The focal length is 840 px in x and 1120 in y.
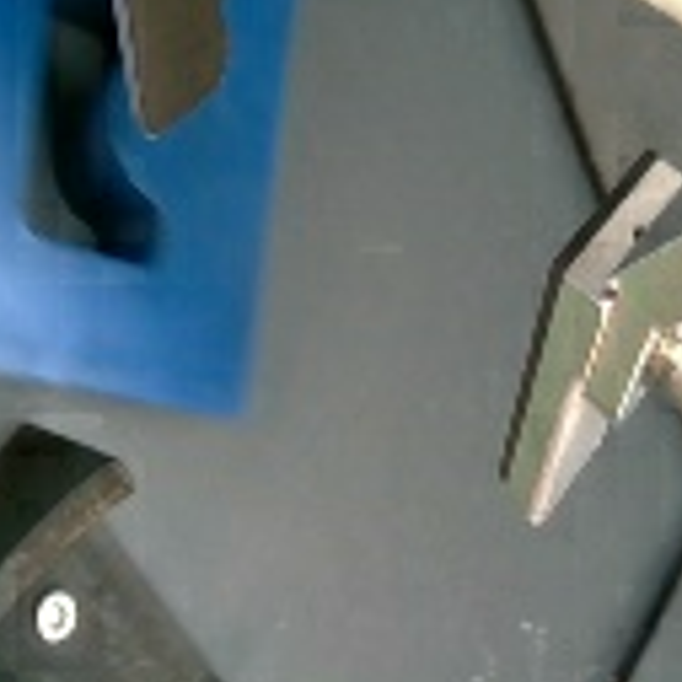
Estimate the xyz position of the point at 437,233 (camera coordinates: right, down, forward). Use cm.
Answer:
(3.4, -2.8, 29.9)

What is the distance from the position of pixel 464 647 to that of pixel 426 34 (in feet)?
0.541

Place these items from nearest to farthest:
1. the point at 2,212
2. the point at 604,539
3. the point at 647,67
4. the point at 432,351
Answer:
the point at 2,212
the point at 432,351
the point at 647,67
the point at 604,539

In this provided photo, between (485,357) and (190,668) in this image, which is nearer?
(190,668)

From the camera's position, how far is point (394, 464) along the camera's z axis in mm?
289

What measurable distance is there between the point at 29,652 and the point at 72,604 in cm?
1.5

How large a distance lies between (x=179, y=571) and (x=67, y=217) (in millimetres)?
83

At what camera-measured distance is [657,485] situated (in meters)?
0.369

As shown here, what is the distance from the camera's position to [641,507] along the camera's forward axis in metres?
0.363

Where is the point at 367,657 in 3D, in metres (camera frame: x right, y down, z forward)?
(0.009, 0.082, 0.283)

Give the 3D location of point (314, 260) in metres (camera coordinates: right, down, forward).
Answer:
(-0.009, -0.019, 0.270)

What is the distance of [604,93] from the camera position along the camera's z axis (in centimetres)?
32.3

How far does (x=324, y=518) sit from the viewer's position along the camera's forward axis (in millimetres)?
273

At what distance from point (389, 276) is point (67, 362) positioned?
0.426 ft

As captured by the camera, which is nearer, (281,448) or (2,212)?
(2,212)

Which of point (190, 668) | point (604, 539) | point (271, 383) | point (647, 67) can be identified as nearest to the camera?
point (190, 668)

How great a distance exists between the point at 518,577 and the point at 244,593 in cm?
11.8

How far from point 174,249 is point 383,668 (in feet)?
0.475

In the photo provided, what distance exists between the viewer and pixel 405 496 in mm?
292

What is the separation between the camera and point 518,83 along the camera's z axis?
0.319 meters

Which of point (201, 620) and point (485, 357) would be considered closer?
point (201, 620)

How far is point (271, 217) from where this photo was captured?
0.262 m

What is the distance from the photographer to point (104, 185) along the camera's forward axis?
209 mm
